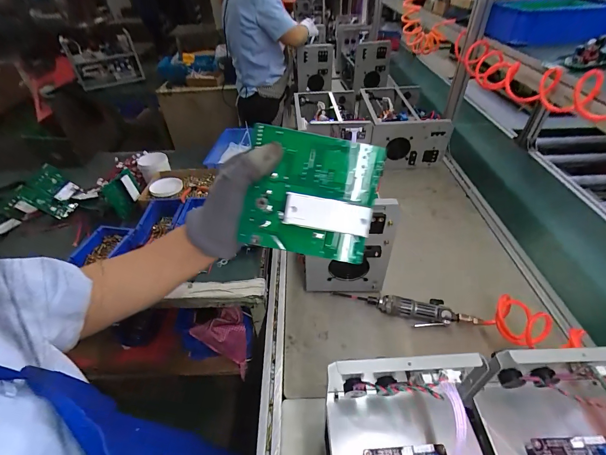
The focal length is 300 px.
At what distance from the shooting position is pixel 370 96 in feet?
4.100

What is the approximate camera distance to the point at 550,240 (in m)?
1.010

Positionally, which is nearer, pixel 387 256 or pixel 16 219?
pixel 387 256

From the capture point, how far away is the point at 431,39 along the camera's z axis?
106.0 cm

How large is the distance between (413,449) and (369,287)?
383mm

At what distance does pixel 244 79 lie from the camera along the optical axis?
1.612 m

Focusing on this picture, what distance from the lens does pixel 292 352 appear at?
64.2 cm

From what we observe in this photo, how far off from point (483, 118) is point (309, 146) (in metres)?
1.280

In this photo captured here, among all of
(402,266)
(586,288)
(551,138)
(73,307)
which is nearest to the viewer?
(73,307)

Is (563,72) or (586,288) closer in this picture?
(563,72)

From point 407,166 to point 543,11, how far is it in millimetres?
532

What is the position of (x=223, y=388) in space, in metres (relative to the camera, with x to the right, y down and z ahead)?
(-0.254, 0.514, 0.966)

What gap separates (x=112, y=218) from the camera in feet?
2.971

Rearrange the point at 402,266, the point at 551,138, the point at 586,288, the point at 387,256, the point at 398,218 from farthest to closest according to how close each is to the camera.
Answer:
the point at 551,138, the point at 586,288, the point at 402,266, the point at 387,256, the point at 398,218

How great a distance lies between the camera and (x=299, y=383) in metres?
0.596

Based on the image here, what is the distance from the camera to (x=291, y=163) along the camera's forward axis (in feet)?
0.992

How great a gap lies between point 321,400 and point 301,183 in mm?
449

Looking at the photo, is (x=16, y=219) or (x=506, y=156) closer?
(x=16, y=219)

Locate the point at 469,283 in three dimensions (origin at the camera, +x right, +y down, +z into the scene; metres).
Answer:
(0.423, 0.143, 0.770)

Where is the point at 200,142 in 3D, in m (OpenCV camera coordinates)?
(-0.527, -0.438, 1.556)

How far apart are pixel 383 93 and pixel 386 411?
117.3 centimetres

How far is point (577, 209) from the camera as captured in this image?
95.0 cm

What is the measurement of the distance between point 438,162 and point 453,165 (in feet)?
0.204
